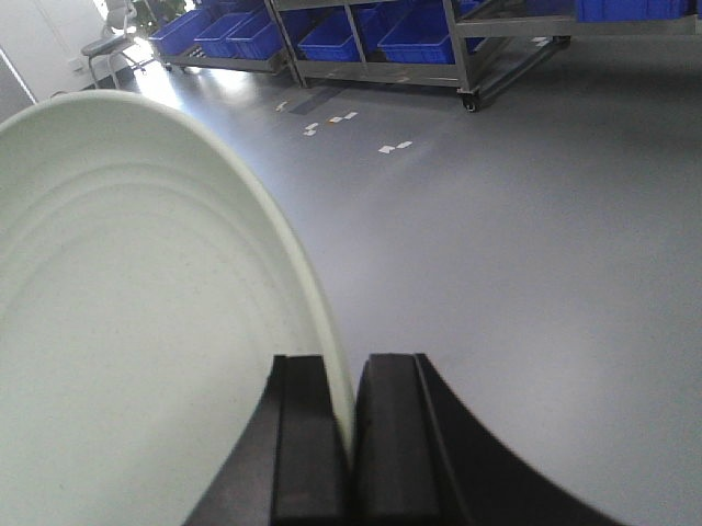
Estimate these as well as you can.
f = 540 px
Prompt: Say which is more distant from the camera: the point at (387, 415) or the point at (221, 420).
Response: the point at (221, 420)

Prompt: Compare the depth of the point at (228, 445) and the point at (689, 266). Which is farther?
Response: the point at (689, 266)

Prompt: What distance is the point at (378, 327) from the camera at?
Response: 1.52 metres

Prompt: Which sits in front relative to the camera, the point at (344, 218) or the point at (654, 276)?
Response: the point at (654, 276)

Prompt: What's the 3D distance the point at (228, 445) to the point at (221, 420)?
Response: 0.01 metres

